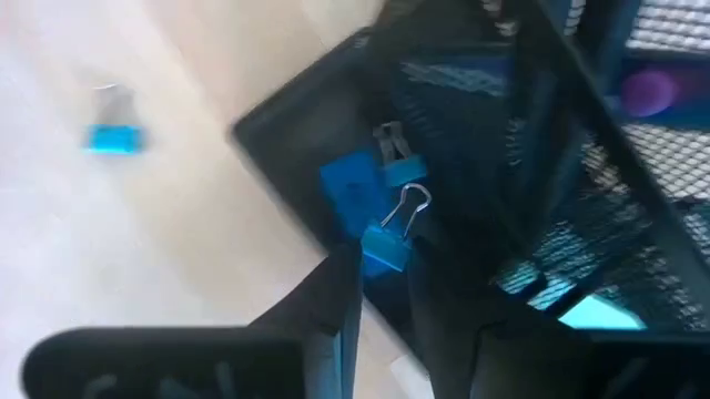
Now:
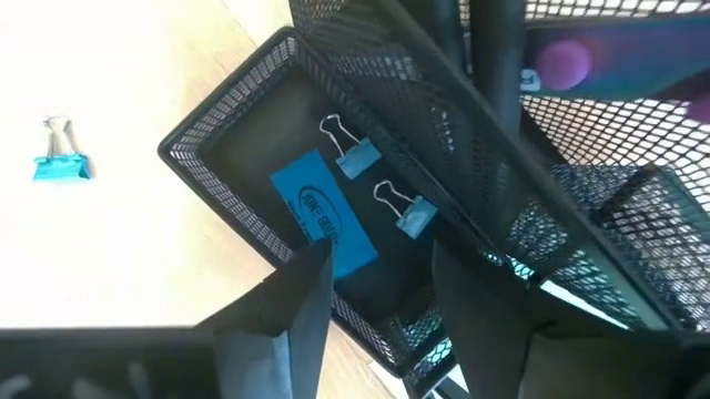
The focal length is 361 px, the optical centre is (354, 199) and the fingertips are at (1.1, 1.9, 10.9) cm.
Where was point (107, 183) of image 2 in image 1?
[160, 157]
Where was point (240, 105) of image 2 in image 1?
[299, 100]
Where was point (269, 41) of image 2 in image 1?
[340, 45]
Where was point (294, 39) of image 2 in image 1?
[367, 38]
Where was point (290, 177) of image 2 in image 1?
[337, 172]
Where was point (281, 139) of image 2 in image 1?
[332, 135]
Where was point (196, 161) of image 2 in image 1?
[252, 144]
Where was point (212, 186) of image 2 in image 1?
[265, 170]
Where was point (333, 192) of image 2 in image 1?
[376, 194]
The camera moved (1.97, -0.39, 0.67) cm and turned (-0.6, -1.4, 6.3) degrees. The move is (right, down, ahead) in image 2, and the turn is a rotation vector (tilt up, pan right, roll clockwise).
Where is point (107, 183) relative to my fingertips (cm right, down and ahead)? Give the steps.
Match in image 1: (160, 157)
Lens distortion: small
With the camera's turn undone = (160, 157) rotated by (0.6, 1.4, -6.3) degrees = (167, 175)
Shift in x = 167 - 107 = 60 px
Pixels from centre = 167 - 354 = -187 px
Depth = (focal length * move right - pixels from centre * move ahead) / shift = (361 * 1.97 - (-187) * 0.67) / 60 = (711.17 - (-125.29)) / 60 = 836.46 / 60 = 13.9 cm
Right of the camera = (x - centre x) * depth / focal length = (107 - 354) * 13.9 / 361 = -9.5 cm
Down from the camera = (y - centre y) * depth / focal length = (183 - 199) * 13.9 / 361 = -0.6 cm
Offset = (right, down, depth) - fingertips = (-9.5, -0.6, 13.9) - (1.1, 1.9, 10.9) = (-10.6, -2.5, 3.0) cm
Would closing now pinch that exact spot? no
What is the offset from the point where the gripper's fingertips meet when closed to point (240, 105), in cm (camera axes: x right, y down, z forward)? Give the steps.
Match in image 1: (299, 100)
Lens distortion: small
With the camera's turn undone = (299, 100) rotated by (0.6, 1.4, -6.3) degrees = (297, 102)
Shift in x = 297 - 240 = 57 px
Pixels from centre = 297 - 354 = -57 px
Depth = (focal length * move right - pixels from centre * move ahead) / shift = (361 * 1.97 - (-57) * 0.67) / 57 = (711.17 - (-38.19)) / 57 = 749.36 / 57 = 13.1 cm
Right of the camera = (x - centre x) * depth / focal length = (240 - 354) * 13.1 / 361 = -4.1 cm
Down from the camera = (y - centre y) * depth / focal length = (105 - 199) * 13.1 / 361 = -3.4 cm
Offset = (right, down, depth) - fingertips = (-4.1, -3.4, 13.1) - (1.1, 1.9, 10.9) = (-5.2, -5.3, 2.2) cm
Would closing now pinch that exact spot? no
